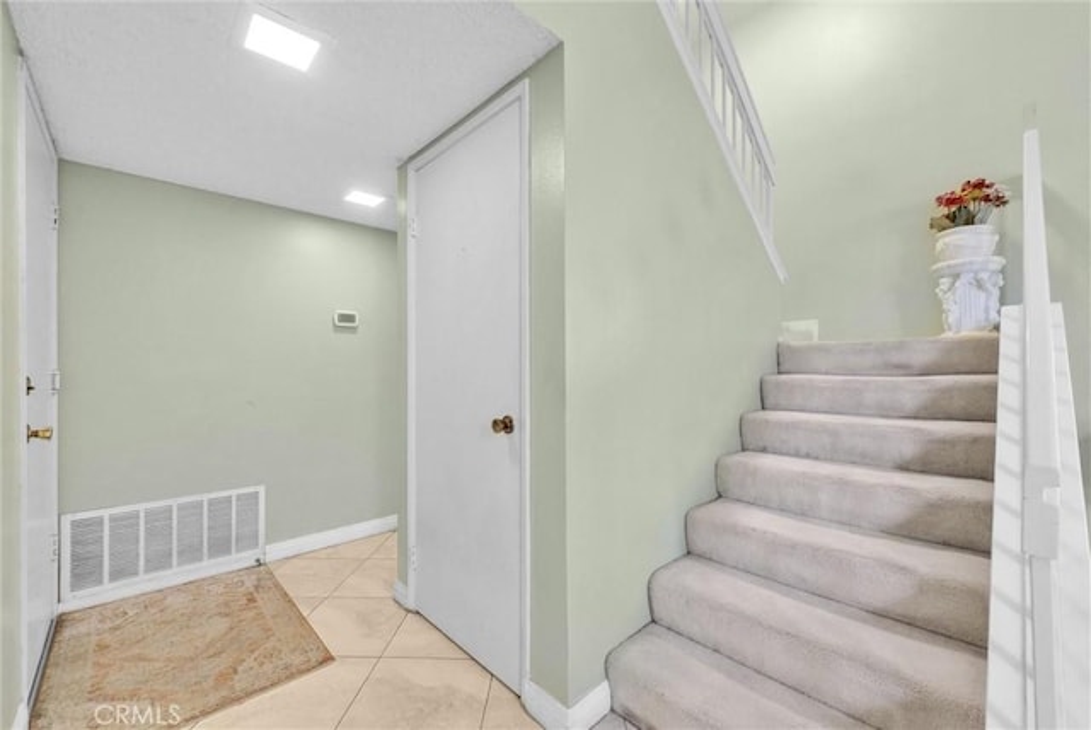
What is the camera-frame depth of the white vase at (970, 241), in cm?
265.2
